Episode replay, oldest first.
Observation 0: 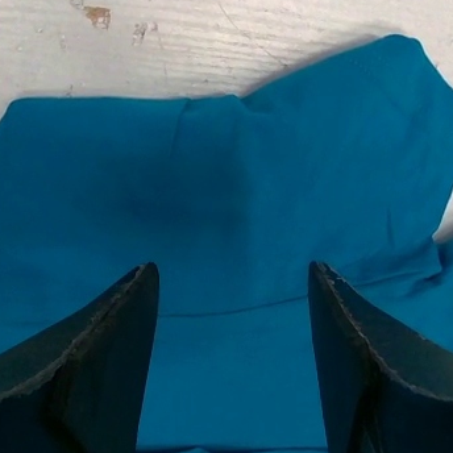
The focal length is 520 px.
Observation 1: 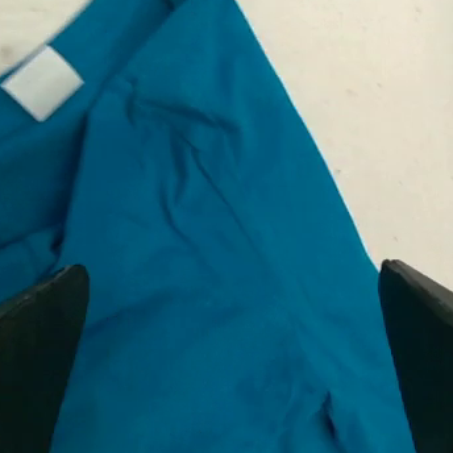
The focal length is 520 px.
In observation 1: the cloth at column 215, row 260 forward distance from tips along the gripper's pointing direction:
6.9 centimetres
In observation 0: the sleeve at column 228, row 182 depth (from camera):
19.8 centimetres
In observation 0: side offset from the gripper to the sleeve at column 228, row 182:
left: 0.5 centimetres
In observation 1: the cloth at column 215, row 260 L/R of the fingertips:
left
